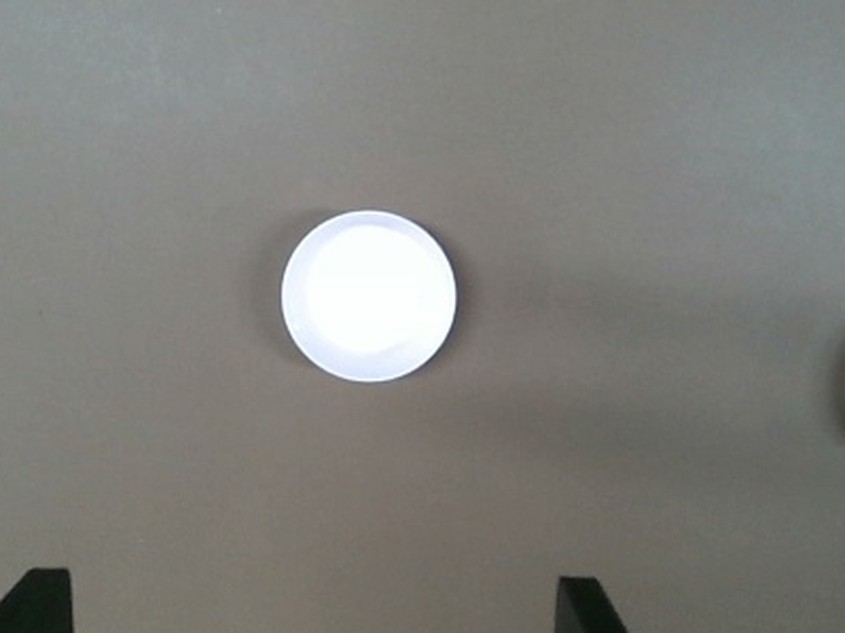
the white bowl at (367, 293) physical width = 5 inches
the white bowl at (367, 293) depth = 24 inches
